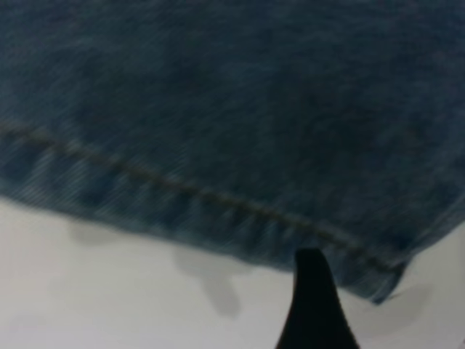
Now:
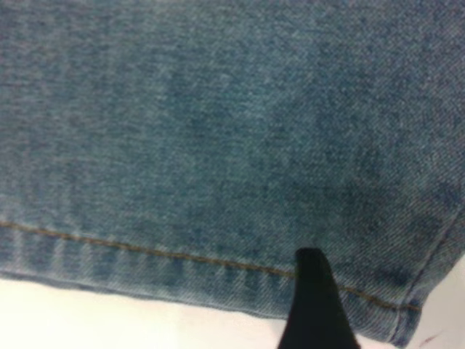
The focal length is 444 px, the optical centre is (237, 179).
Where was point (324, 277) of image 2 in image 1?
on the gripper
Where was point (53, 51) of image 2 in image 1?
out of view
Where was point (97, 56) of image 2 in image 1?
out of view
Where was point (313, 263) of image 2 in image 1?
on the gripper
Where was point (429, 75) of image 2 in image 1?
out of view
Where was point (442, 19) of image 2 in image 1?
out of view
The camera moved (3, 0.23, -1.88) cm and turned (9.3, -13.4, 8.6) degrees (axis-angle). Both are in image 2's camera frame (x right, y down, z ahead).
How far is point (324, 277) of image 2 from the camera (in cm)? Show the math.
In image 1: it moves with the camera, so can't triangulate
Depth ≈ 10.7 cm
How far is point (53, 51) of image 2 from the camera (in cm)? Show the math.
In image 1: out of view, so can't triangulate
Depth ≈ 11.4 cm
